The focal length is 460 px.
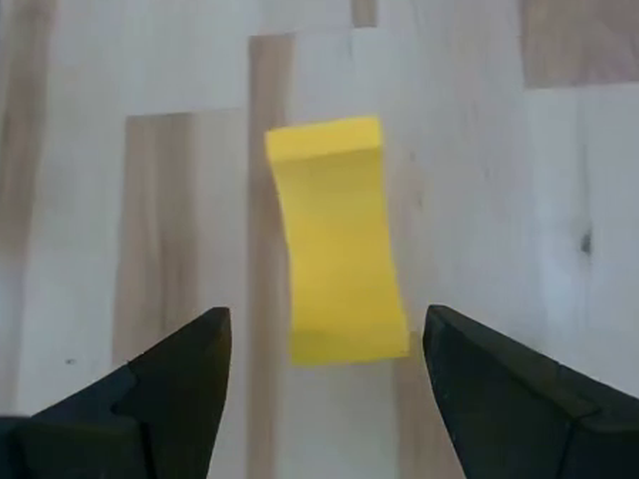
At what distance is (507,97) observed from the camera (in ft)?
0.487

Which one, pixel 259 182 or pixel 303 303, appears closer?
pixel 303 303

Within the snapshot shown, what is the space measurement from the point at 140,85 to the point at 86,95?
0.067 feet

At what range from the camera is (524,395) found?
0.228 ft

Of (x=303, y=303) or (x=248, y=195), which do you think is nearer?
(x=303, y=303)

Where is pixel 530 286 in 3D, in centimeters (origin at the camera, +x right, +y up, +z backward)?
(6.0, -1.4, -13.8)

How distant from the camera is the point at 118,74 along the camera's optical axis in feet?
0.521

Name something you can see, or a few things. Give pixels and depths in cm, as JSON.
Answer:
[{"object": "yellow arch block", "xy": [336, 239], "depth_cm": 12.6}]

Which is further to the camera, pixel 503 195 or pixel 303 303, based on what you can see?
pixel 503 195

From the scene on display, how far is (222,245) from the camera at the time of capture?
0.145 metres

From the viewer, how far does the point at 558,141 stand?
5.71 inches

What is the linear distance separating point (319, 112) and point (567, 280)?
90 mm

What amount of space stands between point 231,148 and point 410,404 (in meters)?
0.097

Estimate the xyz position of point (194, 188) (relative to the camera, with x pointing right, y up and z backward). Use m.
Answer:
(-0.041, 0.017, -0.149)

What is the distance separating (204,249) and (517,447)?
0.104m

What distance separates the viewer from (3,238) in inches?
5.91

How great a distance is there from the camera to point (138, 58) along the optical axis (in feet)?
0.523

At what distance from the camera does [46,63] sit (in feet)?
0.530
